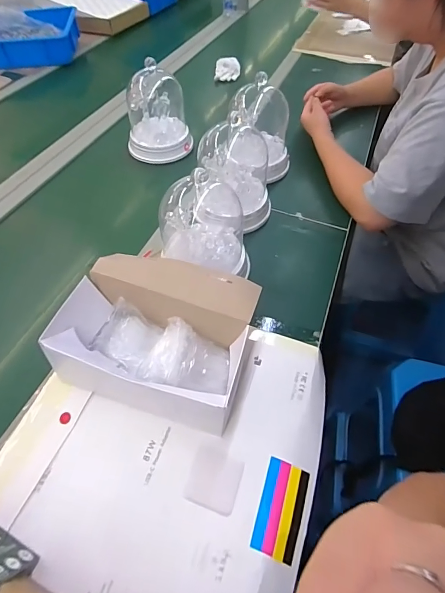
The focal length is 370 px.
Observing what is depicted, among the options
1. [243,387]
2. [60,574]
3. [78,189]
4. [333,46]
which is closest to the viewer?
[60,574]

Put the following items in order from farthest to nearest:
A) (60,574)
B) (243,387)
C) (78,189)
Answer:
(78,189), (243,387), (60,574)

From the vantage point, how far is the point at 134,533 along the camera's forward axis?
1.482 ft

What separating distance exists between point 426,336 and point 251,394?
899mm

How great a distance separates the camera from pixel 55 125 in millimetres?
1266

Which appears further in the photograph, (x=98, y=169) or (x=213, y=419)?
(x=98, y=169)

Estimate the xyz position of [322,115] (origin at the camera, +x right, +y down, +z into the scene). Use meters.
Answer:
(0.227, -0.412, 0.785)

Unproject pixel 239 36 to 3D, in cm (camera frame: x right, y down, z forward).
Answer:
(7.0, -105.8, 135.9)

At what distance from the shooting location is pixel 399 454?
0.735 m

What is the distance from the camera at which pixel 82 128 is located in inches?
36.81

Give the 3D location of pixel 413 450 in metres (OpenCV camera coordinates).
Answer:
(0.346, 0.269, 0.733)

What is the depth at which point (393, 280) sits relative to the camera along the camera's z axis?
0.864 m

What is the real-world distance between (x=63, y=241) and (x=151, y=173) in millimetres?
296

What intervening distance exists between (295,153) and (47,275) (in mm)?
670

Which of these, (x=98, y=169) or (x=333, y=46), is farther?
(x=333, y=46)

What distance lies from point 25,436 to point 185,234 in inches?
12.90

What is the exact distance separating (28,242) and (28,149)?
0.603 meters

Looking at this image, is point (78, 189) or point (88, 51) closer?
point (78, 189)

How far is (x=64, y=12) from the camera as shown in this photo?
119.5 centimetres

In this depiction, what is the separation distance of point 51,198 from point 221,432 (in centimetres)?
66.4

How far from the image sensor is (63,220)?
2.968 feet

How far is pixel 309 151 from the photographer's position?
83.2cm

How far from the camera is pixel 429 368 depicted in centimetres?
83.8
